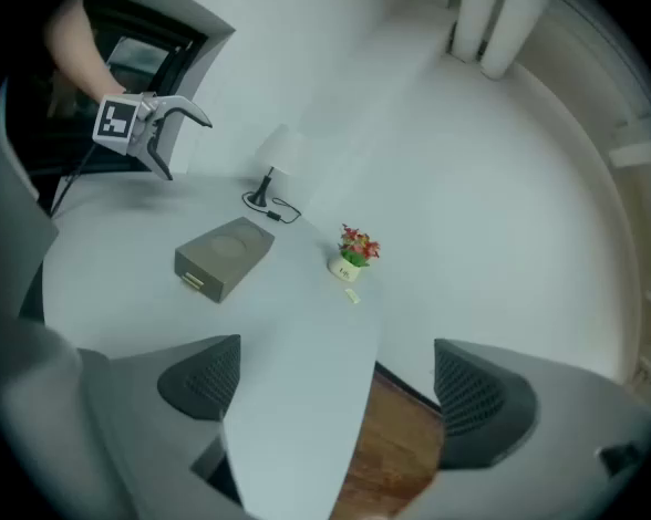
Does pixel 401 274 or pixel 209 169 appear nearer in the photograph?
pixel 209 169

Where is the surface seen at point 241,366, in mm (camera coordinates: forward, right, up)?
(230, -138, -174)

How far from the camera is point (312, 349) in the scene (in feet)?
1.10

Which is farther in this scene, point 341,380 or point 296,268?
point 296,268

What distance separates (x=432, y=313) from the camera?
0.99m

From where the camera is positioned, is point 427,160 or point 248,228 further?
point 427,160

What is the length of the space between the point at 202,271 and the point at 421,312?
1.21m

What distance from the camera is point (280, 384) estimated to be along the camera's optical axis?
241 mm

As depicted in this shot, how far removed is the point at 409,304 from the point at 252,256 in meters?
1.06

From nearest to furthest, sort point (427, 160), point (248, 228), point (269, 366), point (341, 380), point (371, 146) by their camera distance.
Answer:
point (269, 366), point (341, 380), point (248, 228), point (427, 160), point (371, 146)

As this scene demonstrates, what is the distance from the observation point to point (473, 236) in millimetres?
799

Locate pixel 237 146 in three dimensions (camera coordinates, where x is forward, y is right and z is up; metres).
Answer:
(0.704, -0.453, 0.579)

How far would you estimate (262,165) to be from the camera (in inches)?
36.47

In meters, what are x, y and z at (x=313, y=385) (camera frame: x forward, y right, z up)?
(0.269, -0.023, -0.236)

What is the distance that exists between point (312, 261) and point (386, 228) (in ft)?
2.02

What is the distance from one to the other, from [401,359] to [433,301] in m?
0.55

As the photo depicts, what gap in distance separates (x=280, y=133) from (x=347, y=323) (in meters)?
0.73

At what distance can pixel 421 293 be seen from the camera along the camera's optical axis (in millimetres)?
1000

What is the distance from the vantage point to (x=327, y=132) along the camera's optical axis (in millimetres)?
809

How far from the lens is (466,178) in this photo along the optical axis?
74.5 centimetres

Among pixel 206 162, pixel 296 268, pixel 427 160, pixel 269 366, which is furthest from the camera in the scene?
pixel 427 160

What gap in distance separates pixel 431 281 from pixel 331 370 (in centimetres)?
93.4

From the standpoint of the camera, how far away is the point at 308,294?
46.5 centimetres
